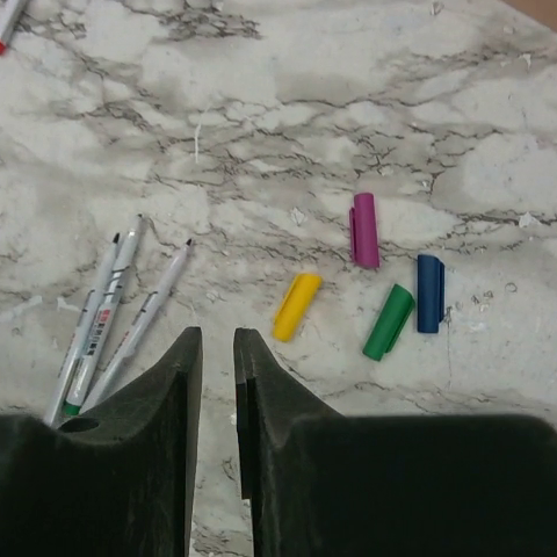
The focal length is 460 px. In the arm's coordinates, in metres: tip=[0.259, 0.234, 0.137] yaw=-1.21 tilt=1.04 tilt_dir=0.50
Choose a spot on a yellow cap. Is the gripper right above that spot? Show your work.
Yellow cap: at (305, 283)
Going straight down, the gripper lands at: (273, 341)
Offset right in the picture ≈ 0.021 m
Offset up in the picture ≈ 0.031 m
Picture right, in the arm's axes = (cos(yaw), sin(yaw)) = (cos(-1.21), sin(-1.21)) = (0.353, -0.936)
Picture up, in the arm's axes = (-sin(yaw), cos(yaw)) = (0.936, 0.353)
Move = offset right × picture right + offset up × picture up = 0.021 × (0.353, -0.936) + 0.031 × (0.936, 0.353) = (0.036, -0.009) m
Goal = tip + move = (0.259, 0.234) + (0.036, -0.009) = (0.295, 0.225) m
Length of the move = √(0.036² + (-0.009)²) = 0.037 m
Lined up (within 0.02 m)? 0.037 ≥ 0.02, so no
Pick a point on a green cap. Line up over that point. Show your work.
Green cap: at (398, 306)
Going straight down, the gripper lands at: (273, 341)
Offset right in the picture ≈ 0.069 m
Offset up in the picture ≈ 0.017 m
Picture right, in the arm's axes = (cos(yaw), sin(yaw)) = (cos(-1.21), sin(-1.21)) = (0.353, -0.936)
Picture up, in the arm's axes = (-sin(yaw), cos(yaw)) = (0.936, 0.353)
Move = offset right × picture right + offset up × picture up = 0.069 × (0.353, -0.936) + 0.017 × (0.936, 0.353) = (0.040, -0.059) m
Goal = tip + move = (0.259, 0.234) + (0.040, -0.059) = (0.299, 0.175) m
Length of the move = √(0.040² + (-0.059)²) = 0.071 m
Already lined up (within 0.02 m)? 0.071 ≥ 0.02, so no
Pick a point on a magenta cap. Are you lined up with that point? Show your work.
Magenta cap: at (362, 221)
Going straight down, the gripper lands at: (273, 341)
Offset right in the picture ≈ 0.053 m
Offset up in the picture ≈ 0.063 m
Picture right, in the arm's axes = (cos(yaw), sin(yaw)) = (cos(-1.21), sin(-1.21)) = (0.353, -0.936)
Picture up, in the arm's axes = (-sin(yaw), cos(yaw)) = (0.936, 0.353)
Move = offset right × picture right + offset up × picture up = 0.053 × (0.353, -0.936) + 0.063 × (0.936, 0.353) = (0.078, -0.027) m
Goal = tip + move = (0.259, 0.234) + (0.078, -0.027) = (0.337, 0.207) m
Length of the move = √(0.078² + (-0.027)²) = 0.083 m
Lined up (within 0.02 m)? 0.083 ≥ 0.02, so no
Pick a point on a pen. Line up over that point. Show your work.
Pen: at (105, 316)
Going straight down, the gripper lands at: (273, 341)
Offset right in the picture ≈ -0.100 m
Offset up in the picture ≈ 0.015 m
Picture right, in the arm's axes = (cos(yaw), sin(yaw)) = (cos(-1.21), sin(-1.21)) = (0.353, -0.936)
Picture up, in the arm's axes = (-sin(yaw), cos(yaw)) = (0.936, 0.353)
Move = offset right × picture right + offset up × picture up = -0.100 × (0.353, -0.936) + 0.015 × (0.936, 0.353) = (-0.021, 0.099) m
Goal = tip + move = (0.259, 0.234) + (-0.021, 0.099) = (0.238, 0.333) m
Length of the move = √((-0.021)² + 0.099²) = 0.101 m
Already lined up (within 0.02 m)? 0.101 ≥ 0.02, so no
